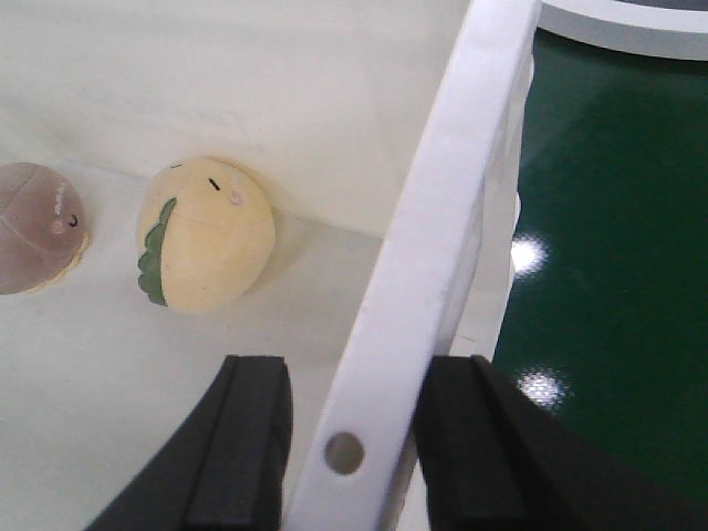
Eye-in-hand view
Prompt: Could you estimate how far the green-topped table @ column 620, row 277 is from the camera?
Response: Around 375 mm.

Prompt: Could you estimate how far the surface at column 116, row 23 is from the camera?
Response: Around 251 mm.

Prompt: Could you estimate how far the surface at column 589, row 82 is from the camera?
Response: Around 449 mm.

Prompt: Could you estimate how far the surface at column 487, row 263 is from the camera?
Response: Around 233 mm.

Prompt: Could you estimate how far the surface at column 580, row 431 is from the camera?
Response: Around 332 mm.

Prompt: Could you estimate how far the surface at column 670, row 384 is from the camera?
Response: Around 338 mm.

